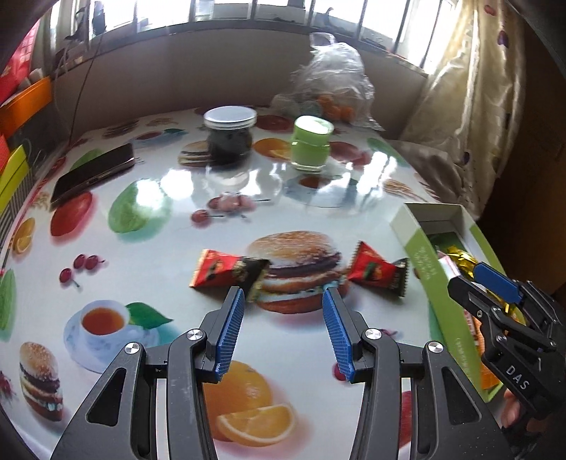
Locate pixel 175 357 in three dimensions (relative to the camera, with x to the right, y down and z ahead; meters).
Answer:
(-0.037, 0.042, 0.061)

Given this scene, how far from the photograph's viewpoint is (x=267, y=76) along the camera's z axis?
412mm

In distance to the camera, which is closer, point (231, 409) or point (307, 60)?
point (231, 409)

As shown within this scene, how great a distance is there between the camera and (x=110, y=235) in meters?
0.18

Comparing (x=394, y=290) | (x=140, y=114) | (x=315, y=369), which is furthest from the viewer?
(x=140, y=114)

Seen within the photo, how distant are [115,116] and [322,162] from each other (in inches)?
19.48

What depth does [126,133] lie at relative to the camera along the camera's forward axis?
318 mm

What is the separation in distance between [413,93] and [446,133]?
0.562ft

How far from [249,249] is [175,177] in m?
0.15

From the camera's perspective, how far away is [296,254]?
0.20 meters

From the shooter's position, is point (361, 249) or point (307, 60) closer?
point (361, 249)

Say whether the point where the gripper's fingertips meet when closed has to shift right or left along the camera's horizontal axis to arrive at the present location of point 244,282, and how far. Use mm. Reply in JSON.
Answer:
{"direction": "left", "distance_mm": 27}

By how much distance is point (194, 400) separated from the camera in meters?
0.04

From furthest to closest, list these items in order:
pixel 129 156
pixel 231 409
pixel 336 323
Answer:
pixel 129 156
pixel 231 409
pixel 336 323

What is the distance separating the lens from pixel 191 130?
32.9cm

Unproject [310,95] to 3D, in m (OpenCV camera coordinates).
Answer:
(0.060, -0.289, 0.371)

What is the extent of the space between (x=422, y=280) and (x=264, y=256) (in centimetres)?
16.8

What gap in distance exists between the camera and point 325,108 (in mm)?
393

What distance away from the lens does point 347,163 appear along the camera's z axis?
317mm

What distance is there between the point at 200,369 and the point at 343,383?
122 mm

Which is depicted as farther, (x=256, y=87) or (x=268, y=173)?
(x=256, y=87)

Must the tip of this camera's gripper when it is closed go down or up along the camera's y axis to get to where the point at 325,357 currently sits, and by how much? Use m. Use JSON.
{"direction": "down", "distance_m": 0.057}

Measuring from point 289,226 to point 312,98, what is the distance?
32.0cm

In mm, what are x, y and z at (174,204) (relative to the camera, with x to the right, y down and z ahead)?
(-117, -36, 218)

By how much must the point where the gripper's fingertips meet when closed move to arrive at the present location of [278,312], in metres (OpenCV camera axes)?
(-0.002, 0.024, 0.033)

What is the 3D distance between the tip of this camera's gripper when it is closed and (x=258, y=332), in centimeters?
4.5

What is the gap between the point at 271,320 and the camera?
0.522 ft
